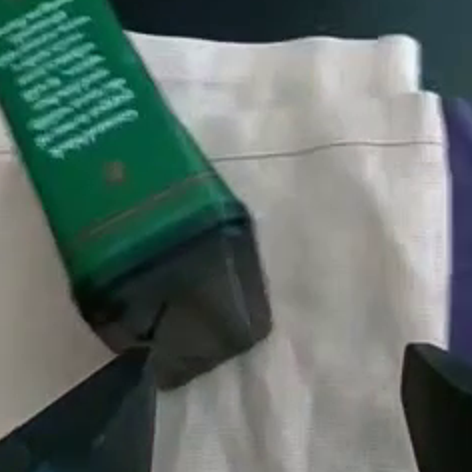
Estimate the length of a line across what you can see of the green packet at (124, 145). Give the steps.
Physical span ~ 2.8 cm
Edges: (36, 190), (177, 119)
Span in pixels = sqrt((177 - 36)**2 + (190 - 119)**2) = 158 px
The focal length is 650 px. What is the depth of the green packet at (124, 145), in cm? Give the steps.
Distance = focal length * physical span / span in pixels = 650 * 2.8 / 158 = 11.5 cm
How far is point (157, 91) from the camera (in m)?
0.119
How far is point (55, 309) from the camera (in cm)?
16.5
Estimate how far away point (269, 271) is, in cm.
15.8
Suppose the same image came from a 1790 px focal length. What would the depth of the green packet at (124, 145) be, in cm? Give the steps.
Distance = focal length * physical span / span in pixels = 1790 * 2.8 / 158 = 31.7 cm
